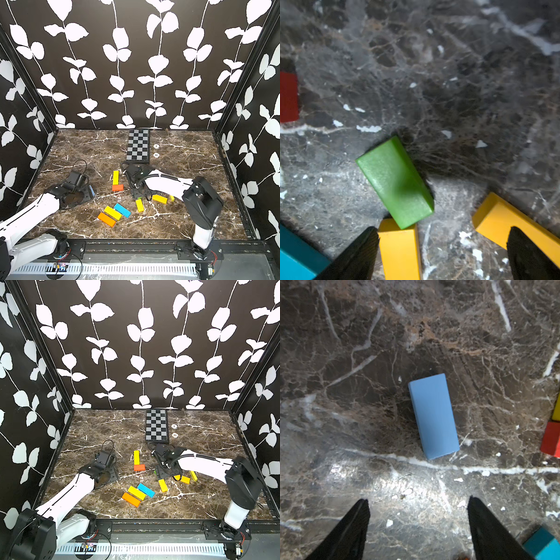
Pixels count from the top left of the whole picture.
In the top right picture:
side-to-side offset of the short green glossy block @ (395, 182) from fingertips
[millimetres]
left 33
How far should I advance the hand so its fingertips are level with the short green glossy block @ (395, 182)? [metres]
0.025
